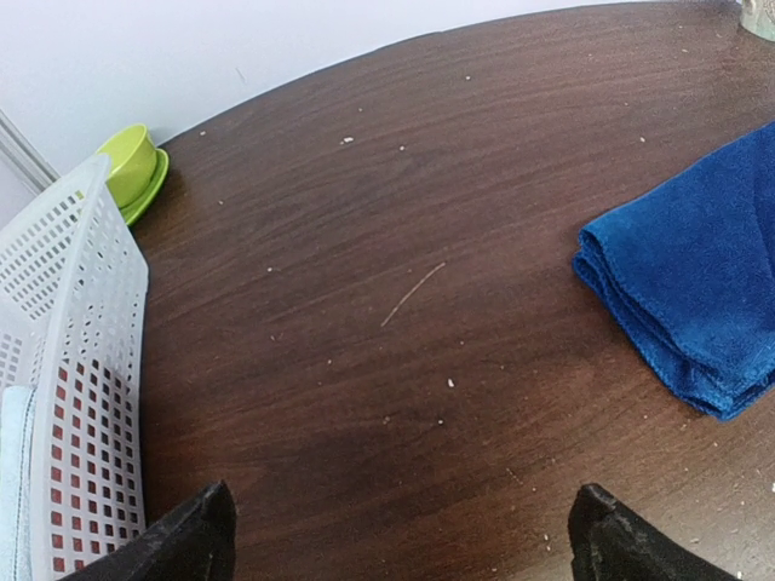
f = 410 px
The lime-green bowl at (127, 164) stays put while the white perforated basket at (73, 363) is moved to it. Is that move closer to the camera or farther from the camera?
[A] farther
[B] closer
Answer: [A] farther
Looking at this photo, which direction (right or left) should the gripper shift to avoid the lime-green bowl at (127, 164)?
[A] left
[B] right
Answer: [B] right
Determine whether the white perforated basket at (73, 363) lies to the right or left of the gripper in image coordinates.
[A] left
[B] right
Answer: [A] left
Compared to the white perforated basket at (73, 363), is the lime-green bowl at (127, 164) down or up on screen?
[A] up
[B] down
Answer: [A] up
